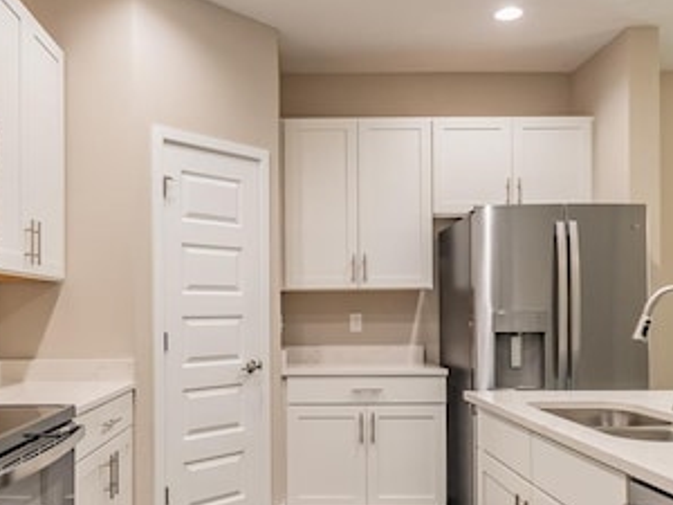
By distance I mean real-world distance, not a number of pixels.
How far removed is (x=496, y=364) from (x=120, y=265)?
2.02 meters

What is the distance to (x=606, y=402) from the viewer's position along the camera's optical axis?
2.39 meters

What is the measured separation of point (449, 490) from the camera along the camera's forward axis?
4.10 meters

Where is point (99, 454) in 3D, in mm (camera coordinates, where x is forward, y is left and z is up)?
(2505, 905, -770)

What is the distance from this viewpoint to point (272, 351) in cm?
385

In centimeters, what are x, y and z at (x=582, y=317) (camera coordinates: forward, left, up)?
(367, -127, -35)

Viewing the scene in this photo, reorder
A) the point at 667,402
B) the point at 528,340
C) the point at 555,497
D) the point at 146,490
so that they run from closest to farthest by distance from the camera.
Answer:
the point at 555,497 < the point at 667,402 < the point at 146,490 < the point at 528,340

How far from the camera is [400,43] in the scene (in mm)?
4375

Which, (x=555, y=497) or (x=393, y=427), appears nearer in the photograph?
(x=555, y=497)

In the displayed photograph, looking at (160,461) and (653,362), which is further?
(653,362)

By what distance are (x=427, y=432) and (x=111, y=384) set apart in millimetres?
1938

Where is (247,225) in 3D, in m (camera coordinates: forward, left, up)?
(3.76, 0.50, 0.14)

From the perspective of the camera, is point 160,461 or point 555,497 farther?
point 160,461

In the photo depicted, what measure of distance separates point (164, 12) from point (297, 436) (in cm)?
239

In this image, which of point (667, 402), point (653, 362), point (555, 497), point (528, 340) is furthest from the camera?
point (653, 362)

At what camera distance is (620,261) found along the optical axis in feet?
12.3

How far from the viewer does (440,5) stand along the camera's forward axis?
3.87m

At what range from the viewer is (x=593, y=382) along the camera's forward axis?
144 inches

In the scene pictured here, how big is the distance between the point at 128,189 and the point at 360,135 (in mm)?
1684

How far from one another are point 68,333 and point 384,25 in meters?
2.46

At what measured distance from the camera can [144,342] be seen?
318cm

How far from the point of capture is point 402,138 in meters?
4.46

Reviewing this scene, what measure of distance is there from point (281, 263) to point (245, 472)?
1321 mm
